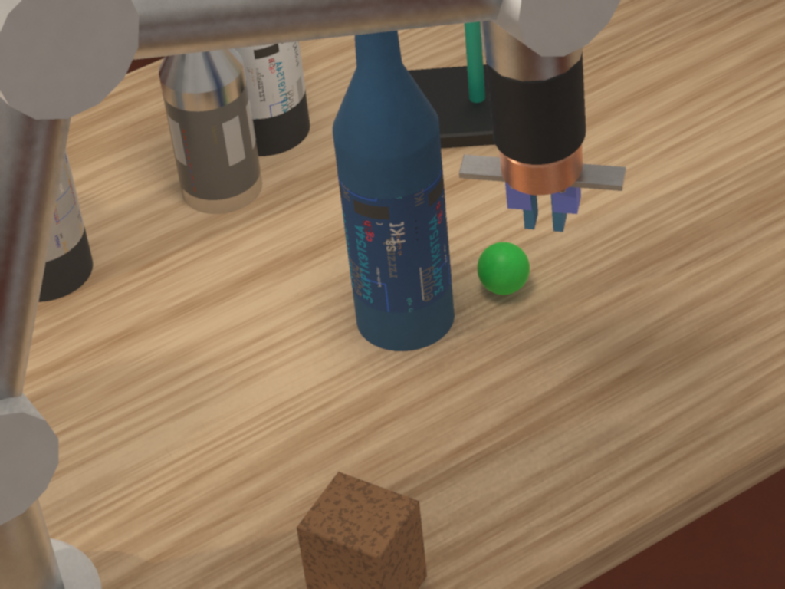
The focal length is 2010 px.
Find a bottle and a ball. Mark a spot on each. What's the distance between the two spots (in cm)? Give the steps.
Bottle: at (211, 129), depth ~ 160.1 cm
Ball: at (503, 268), depth ~ 152.9 cm
Gap in the image plane ~ 25.4 cm
Depth gap = 160.1 - 152.9 = 7.2 cm
Distance = sqrt(gap in the image plane**2 + depth gap**2) = sqrt(25.4**2 + 7.2**2) = 26.4 cm
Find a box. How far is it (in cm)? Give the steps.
Location: (362, 538)
Edge pixels: (297, 530), (422, 530)
Span in the image = 422 - 297 = 125 px
Real span ~ 8.4 cm
Depth = focal length * real span / span in the image = 2010 * 8.4 / 125 = 135.1 cm
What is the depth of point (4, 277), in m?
1.132
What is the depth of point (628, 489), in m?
1.399
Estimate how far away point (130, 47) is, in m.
1.079
